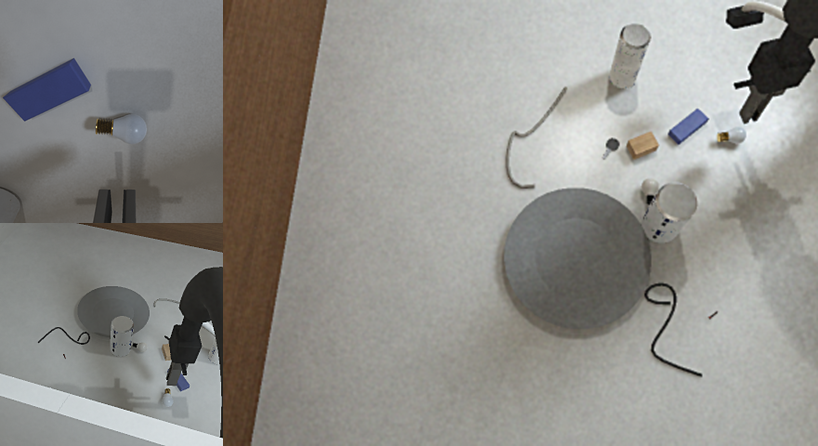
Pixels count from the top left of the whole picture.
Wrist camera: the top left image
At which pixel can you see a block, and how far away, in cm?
[48,90], 18.5 cm

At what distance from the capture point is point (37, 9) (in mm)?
168

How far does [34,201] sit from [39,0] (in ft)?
0.85

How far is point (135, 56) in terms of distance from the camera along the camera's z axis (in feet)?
0.59

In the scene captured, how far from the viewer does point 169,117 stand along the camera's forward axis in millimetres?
212

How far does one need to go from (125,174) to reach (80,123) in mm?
94

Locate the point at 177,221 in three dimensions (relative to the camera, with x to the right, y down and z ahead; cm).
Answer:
(10.7, 17.9, 31.1)

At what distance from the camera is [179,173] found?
25.4cm

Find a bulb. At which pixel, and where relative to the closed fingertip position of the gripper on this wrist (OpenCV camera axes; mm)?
(124, 128), offset (8, -46, 53)

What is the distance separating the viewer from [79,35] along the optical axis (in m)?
0.18

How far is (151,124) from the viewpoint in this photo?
218 mm

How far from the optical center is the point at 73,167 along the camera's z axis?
25.8 cm

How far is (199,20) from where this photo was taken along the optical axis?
16.1 centimetres

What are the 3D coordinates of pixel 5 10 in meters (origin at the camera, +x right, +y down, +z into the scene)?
(-0.085, -0.082, 0.170)

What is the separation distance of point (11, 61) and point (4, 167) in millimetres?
143

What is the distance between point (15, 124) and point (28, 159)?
5.3 centimetres
